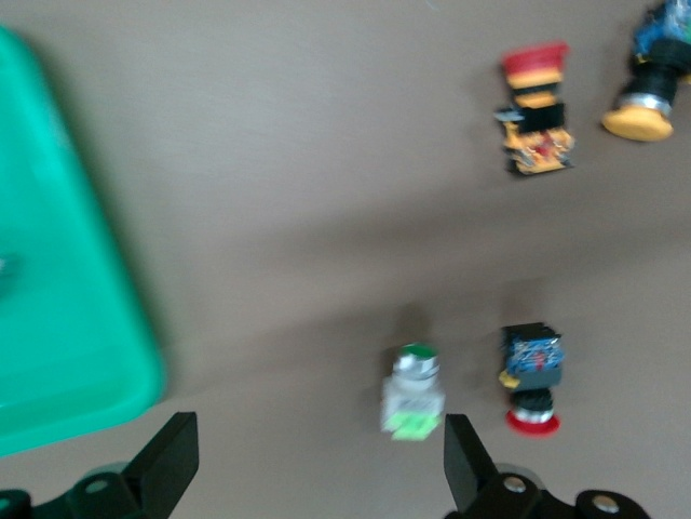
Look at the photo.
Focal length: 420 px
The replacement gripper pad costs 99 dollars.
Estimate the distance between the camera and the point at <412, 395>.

Around 29.8 centimeters.

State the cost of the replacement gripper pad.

The replacement gripper pad costs 99 dollars.

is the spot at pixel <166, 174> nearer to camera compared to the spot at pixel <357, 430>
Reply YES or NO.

YES.

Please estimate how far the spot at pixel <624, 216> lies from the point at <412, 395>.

Around 20.1 centimeters.

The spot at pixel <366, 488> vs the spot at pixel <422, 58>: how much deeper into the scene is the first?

Around 8.3 centimeters.

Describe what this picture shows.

Several small, colourful toy-like objects lie on a plain greyish surface beside a green plastic tray, with two black gripper fingers at the bottom edge.

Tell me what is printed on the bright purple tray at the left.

The tray at the left is green, not purple, and no print can be made out on it.

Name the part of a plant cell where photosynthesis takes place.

The chloroplast

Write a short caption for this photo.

A robot gripper hovers over small colourful objects scattered near a plastic tray.

